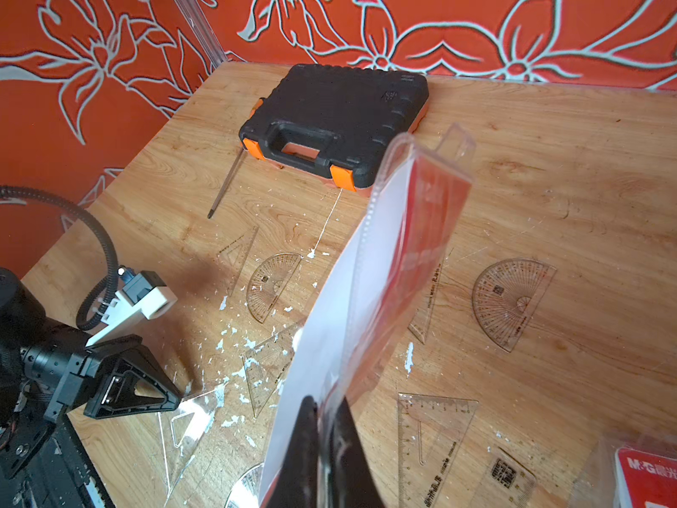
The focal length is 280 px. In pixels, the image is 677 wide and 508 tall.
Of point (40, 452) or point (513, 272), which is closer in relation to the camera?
point (513, 272)

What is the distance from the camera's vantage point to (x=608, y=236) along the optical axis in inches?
12.10

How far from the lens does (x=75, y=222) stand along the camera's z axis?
2.047 ft

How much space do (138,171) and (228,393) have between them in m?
0.54

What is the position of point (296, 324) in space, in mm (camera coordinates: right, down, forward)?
(-53, 81, 351)

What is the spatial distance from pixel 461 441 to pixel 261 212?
1.225 ft

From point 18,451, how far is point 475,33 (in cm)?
84.5

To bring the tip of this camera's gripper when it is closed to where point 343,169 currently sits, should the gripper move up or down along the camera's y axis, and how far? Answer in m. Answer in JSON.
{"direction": "up", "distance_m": 0.155}

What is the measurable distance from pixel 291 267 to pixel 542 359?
11.38 inches

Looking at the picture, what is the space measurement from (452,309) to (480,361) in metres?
0.05

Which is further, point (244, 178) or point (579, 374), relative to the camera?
point (244, 178)

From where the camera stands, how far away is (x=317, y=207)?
1.414 feet

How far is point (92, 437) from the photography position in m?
0.35

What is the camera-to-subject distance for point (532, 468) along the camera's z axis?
0.24m

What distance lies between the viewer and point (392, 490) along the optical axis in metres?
0.26

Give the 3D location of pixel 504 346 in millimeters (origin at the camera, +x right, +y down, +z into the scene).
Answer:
(160, 83, 286)

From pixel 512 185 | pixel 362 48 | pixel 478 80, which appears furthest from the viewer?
pixel 362 48

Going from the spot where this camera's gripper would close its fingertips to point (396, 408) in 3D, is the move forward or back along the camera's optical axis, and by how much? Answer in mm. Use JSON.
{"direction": "forward", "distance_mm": 189}

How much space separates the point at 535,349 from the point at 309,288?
9.65 inches

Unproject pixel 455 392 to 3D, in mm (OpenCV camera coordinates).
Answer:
(110, 122, 279)

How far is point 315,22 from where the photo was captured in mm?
555

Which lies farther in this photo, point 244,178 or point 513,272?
point 244,178

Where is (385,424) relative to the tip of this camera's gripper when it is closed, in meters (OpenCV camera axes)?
(0.048, 0.104, 0.185)

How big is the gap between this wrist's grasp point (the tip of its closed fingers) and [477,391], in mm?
233

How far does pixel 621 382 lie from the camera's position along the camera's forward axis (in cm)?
25.2

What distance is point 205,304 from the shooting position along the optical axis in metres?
0.40

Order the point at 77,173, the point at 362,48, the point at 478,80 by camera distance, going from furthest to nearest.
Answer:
the point at 77,173, the point at 362,48, the point at 478,80
